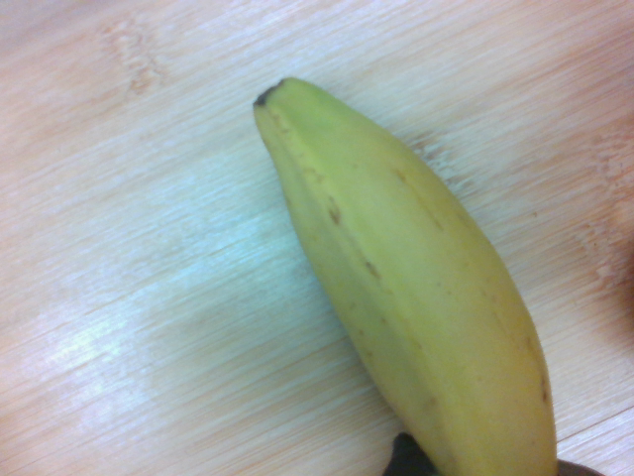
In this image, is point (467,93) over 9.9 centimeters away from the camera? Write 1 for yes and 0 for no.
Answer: 1
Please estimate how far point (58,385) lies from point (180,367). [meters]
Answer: Approximately 0.028 meters.
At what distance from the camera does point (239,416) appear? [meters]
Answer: Depth: 0.141 meters.
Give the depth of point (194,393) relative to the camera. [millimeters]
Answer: 140 millimeters, roughly.
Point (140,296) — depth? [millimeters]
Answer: 139 millimeters or so.
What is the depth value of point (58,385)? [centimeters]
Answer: Looks like 14.0 centimeters.
